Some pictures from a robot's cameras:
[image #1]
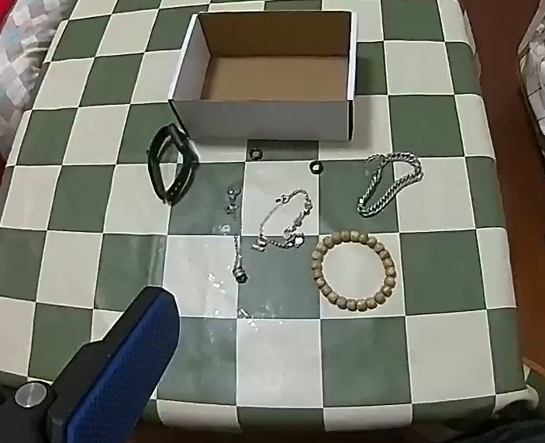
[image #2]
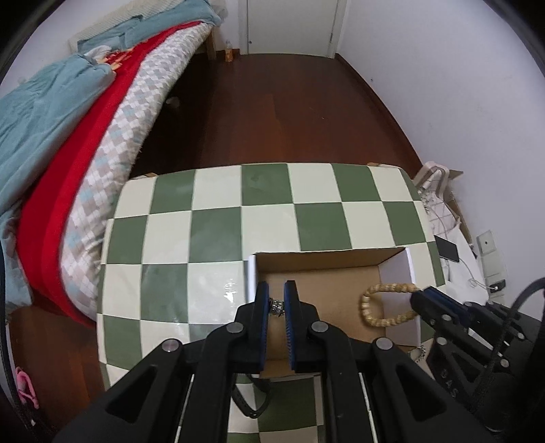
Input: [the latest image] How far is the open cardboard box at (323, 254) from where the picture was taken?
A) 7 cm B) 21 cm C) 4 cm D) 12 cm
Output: B)
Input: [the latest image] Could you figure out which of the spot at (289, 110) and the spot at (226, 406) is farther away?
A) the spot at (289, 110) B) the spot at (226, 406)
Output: A)
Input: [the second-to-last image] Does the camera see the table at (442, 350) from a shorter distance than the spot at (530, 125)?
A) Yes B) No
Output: A)
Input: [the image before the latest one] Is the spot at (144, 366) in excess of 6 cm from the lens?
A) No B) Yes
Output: B)
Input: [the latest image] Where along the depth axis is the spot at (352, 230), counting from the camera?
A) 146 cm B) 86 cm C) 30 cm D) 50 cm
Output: C)
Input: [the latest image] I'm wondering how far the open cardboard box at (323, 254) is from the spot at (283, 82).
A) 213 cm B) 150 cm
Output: B)
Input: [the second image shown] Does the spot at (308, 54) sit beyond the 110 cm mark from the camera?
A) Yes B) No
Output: A)
